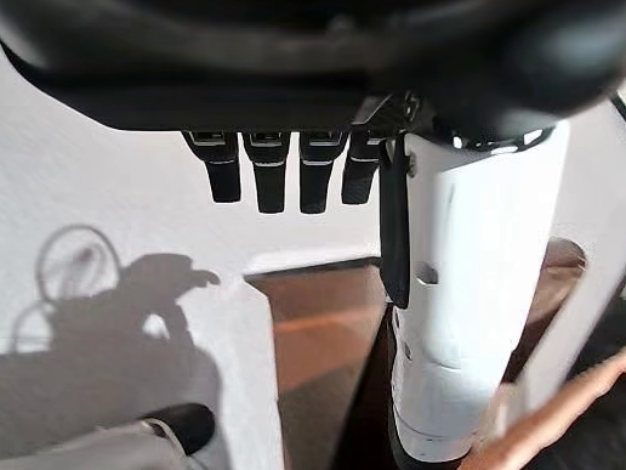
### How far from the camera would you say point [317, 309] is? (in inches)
25.4 in

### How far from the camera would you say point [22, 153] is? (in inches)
20.4 in

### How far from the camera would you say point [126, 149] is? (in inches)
23.0 in

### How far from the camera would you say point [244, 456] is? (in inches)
21.0 in

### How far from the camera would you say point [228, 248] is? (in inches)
24.0 in

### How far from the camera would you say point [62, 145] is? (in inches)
21.4 in

